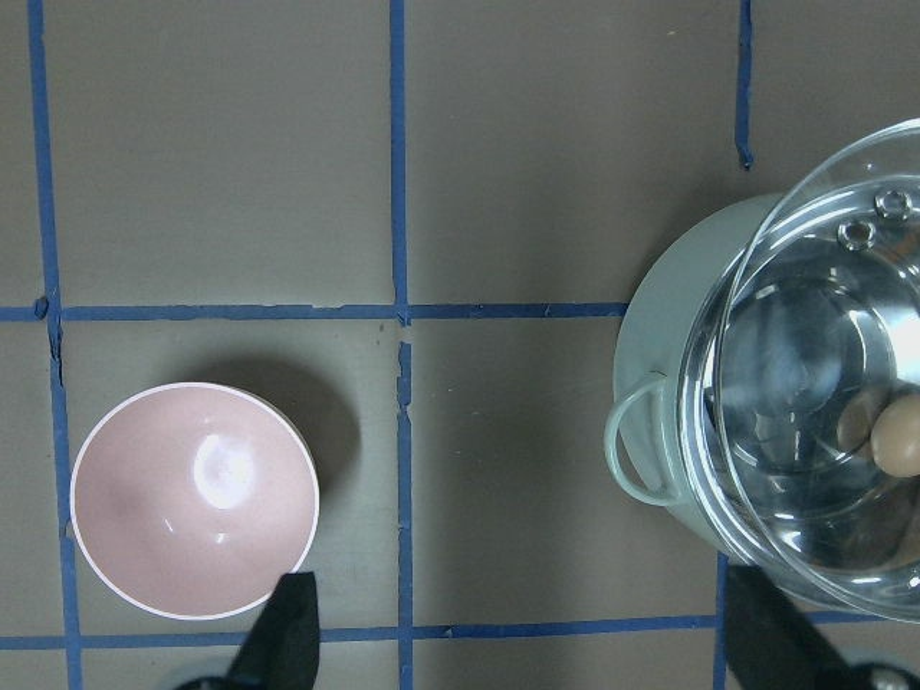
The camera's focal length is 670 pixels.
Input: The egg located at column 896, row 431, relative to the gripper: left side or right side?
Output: right
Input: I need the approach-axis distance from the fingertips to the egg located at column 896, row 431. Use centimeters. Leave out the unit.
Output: 27.4
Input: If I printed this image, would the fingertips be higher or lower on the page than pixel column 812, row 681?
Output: higher
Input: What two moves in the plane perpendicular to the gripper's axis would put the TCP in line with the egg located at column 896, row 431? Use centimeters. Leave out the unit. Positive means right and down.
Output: 26.7, 2.8
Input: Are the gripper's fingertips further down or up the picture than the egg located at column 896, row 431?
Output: down
